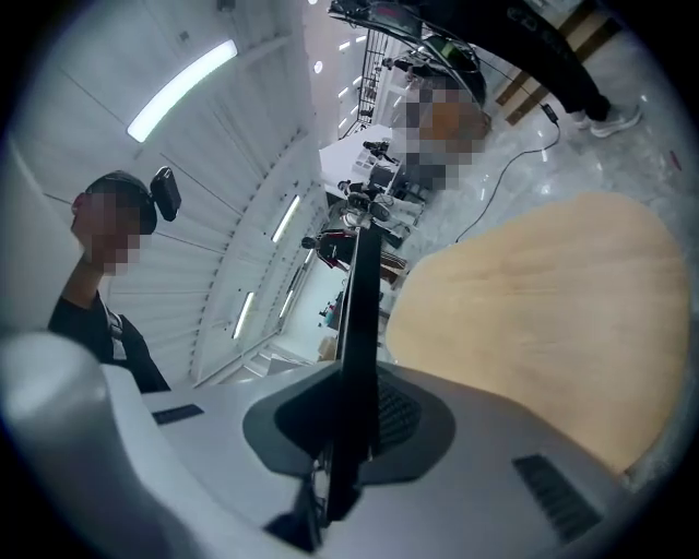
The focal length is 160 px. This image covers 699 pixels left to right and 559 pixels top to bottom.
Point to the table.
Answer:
[534, 329]

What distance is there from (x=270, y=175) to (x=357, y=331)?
3.24m

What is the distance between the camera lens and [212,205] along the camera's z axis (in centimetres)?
163.4

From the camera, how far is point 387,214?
103.55 inches

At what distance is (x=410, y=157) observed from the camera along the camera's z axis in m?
2.31

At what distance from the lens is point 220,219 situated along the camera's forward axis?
73.74 inches

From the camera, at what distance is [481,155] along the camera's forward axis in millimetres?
1228

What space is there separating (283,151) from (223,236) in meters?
1.80

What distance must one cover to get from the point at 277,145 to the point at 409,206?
2.47 metres

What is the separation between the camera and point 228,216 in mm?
2015

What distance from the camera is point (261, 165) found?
2089 mm

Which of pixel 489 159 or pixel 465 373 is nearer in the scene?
pixel 465 373

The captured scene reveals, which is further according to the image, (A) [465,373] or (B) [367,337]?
(A) [465,373]

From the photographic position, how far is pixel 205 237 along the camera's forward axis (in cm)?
175.6

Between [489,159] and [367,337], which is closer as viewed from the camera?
[367,337]

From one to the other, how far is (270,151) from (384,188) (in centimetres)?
240.7

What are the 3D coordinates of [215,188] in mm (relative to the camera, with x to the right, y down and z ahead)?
(-1741, -1164, 1552)

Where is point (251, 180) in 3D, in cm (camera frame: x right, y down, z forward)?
(-158.7, -155.2, 208.7)
